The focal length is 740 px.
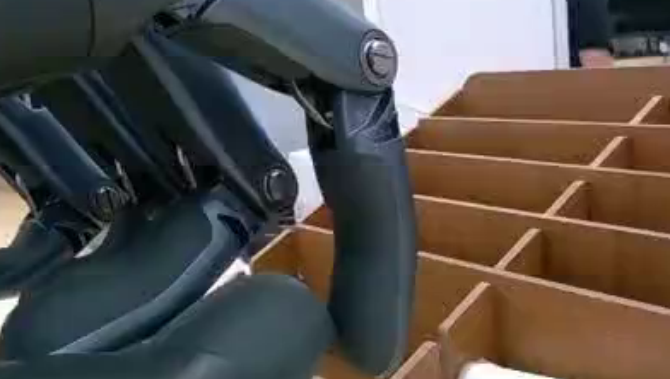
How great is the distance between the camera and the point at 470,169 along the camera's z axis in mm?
257

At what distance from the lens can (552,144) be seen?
0.253 metres

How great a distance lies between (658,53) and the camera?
8.166ft

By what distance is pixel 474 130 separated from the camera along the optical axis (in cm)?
28.0

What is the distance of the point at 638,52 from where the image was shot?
2617mm

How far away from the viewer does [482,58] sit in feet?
1.756

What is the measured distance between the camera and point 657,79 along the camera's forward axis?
0.244 m

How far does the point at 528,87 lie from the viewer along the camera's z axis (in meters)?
0.283

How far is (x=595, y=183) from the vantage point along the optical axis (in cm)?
21.9
